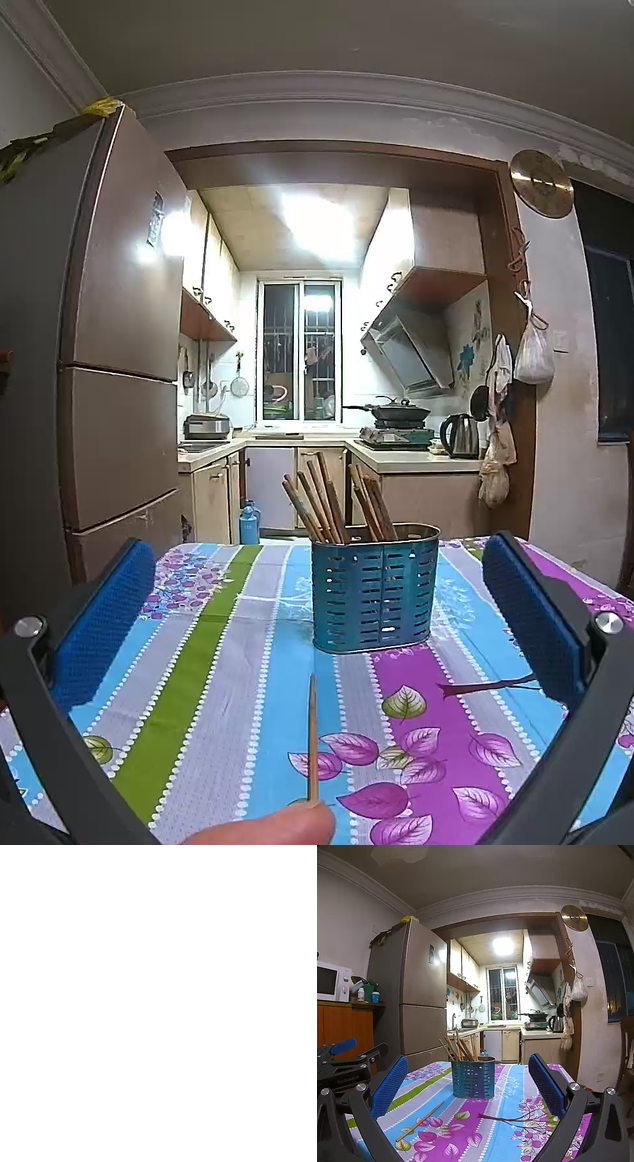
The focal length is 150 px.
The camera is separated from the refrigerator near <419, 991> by 1072 mm.
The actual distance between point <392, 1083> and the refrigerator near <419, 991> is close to 1065 mm.
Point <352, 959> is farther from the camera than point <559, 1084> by 920 mm.
